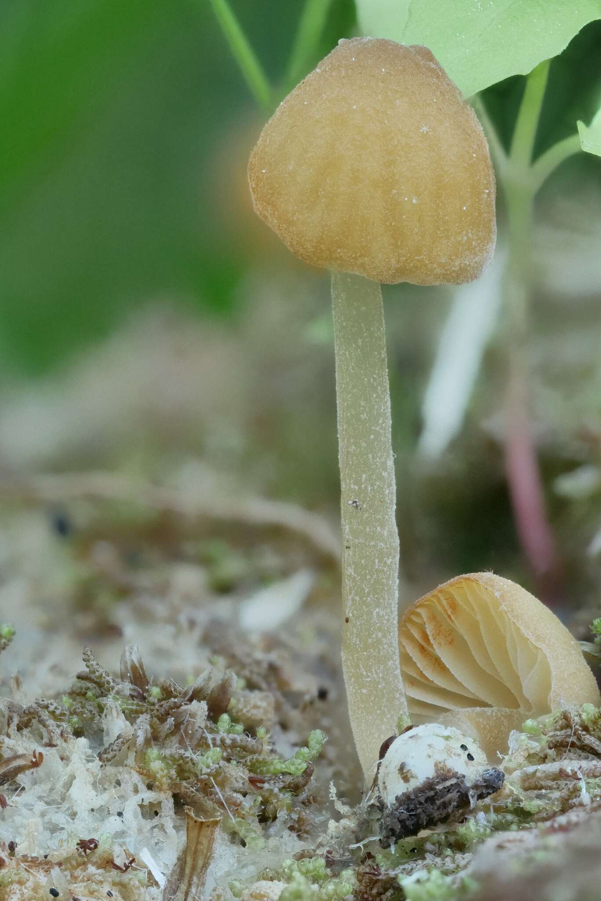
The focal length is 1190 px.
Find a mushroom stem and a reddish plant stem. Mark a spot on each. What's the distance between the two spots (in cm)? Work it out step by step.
Mushroom stem: pixel (368, 517), depth ≈ 5.3 cm
Reddish plant stem: pixel (519, 408), depth ≈ 7.5 cm
Gap in the image plane ≈ 1.2 cm
Depth gap = 7.5 − 5.3 = 2.2 cm
Total distance = √(gap in the image plane² + depth gap²) = √(1.2² + 2.2²) = 2.5 cm
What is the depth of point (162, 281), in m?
0.078
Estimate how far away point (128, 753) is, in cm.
4.9
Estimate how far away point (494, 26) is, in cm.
5.0
